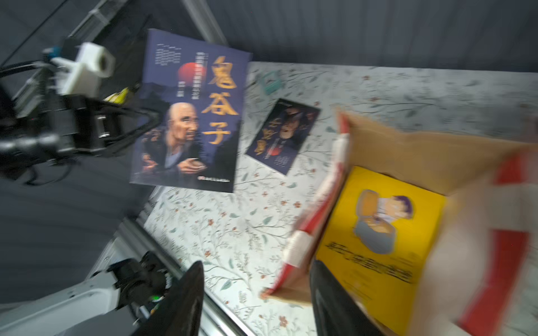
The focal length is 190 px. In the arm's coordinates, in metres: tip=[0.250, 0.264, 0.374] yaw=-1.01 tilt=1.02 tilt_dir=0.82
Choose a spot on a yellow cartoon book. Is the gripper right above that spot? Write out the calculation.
Yellow cartoon book: at (382, 228)
Spot straight below the gripper: (329, 276)
Error right in the picture: about 0.107 m
Error up in the picture: about 0.070 m
Picture right, in the arm's axes = (cos(yaw), sin(yaw)) = (cos(-1.01), sin(-1.01)) = (0.532, -0.847)
Picture up, in the arm's axes = (-sin(yaw), cos(yaw)) = (0.847, 0.532)
Move = error right * picture right + error up * picture up = 0.107 * (0.532, -0.847) + 0.070 * (0.847, 0.532) = (0.116, -0.053) m
Goal = tip + move = (0.250, 0.264) + (0.116, -0.053) = (0.366, 0.211) m
Length of the move = sqrt(0.116^2 + (-0.053)^2) = 0.128 m
Lined up (within 0.02 m)? 0.128 >= 0.02, so no
